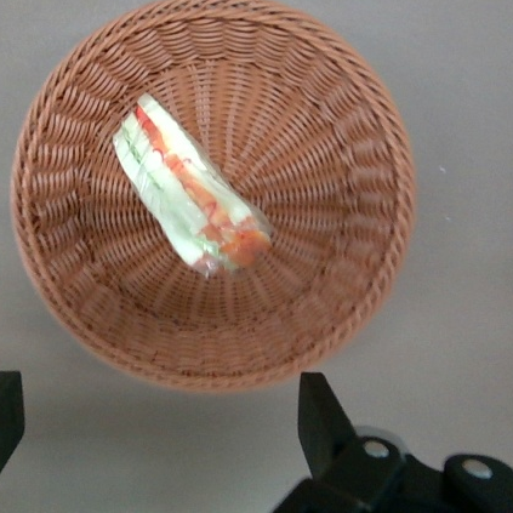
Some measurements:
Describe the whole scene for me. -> A round, brown woven basket sits on a plain grey surface, seen from above. Inside it is a single long item in clear wrapping, with white, pale green and orange-red colours. Black gripper parts show at the lower edges of the view.
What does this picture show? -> It shows a wrapped, sandwich-like item lying in a round wicker basket, with parts of a black gripper in view.
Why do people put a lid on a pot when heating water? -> A lid keeps heat in, so the water boils sooner.
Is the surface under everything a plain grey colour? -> Yes, the surface is plain grey.
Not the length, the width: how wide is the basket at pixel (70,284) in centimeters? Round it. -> 29 centimeters or so.
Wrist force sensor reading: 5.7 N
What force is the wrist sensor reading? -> The wrist sensor is reading 5.7 N.
